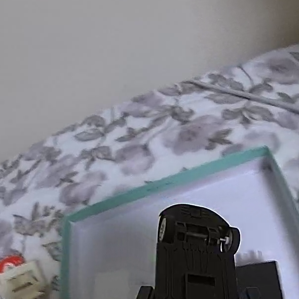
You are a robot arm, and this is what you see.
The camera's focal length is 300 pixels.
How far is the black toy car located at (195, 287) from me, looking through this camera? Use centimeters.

10.5 centimeters

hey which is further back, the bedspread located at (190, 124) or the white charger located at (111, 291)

the bedspread

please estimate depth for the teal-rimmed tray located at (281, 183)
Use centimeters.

25.3 centimeters

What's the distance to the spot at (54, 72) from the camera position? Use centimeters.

46.7 centimeters

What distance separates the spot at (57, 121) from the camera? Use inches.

20.2 inches

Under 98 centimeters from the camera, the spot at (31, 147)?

yes

